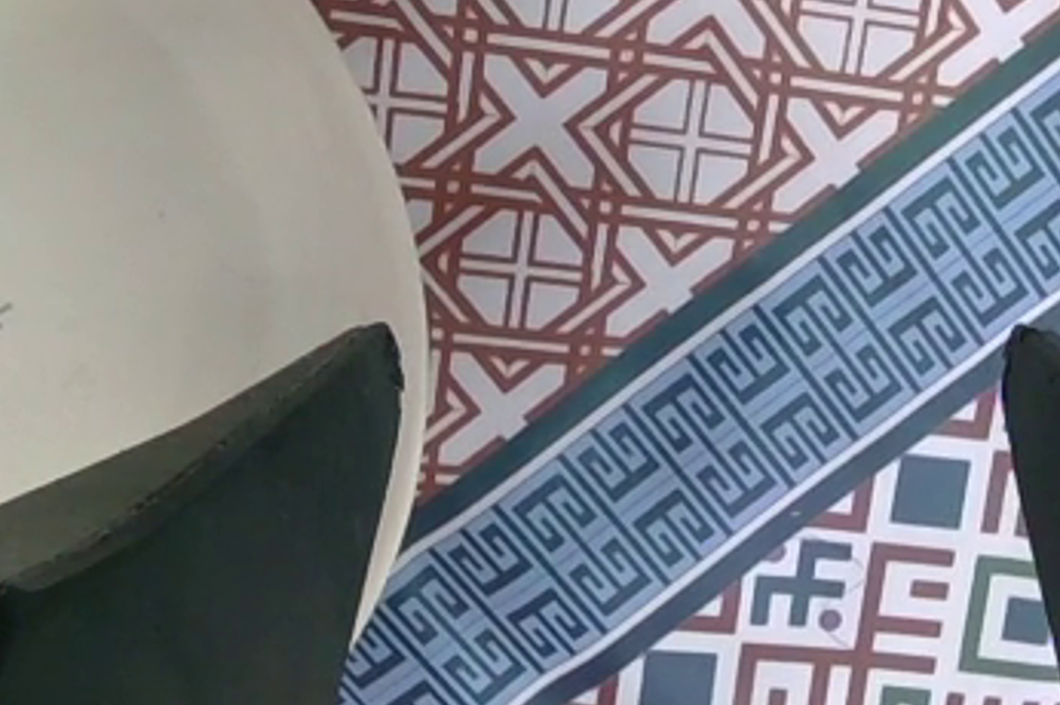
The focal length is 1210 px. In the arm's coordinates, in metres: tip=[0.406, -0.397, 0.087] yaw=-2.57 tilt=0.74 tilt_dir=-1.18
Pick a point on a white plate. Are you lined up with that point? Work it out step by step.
White plate: pixel (62, 182)
Spot straight below the gripper: (643, 250)
Error right in the image ≈ -0.096 m
Error up in the image ≈ 0.015 m
Image right, in the arm's axes = (cos(yaw), sin(yaw)) = (cos(-2.57), sin(-2.57)) = (-0.841, -0.541)
Image up, in the arm's axes = (-sin(yaw), cos(yaw)) = (0.541, -0.841)
Move = error right × image right + error up × image up = -0.096 × (-0.841, -0.541) + 0.015 × (0.541, -0.841) = (0.089, 0.039) m
Target = tip + move = (0.406, -0.397) + (0.089, 0.039) = (0.495, -0.358) m
Length of the move = √(0.089² + 0.039²) = 0.097 m
Lined up (within 0.02 m)? 0.097 ≥ 0.02, so no
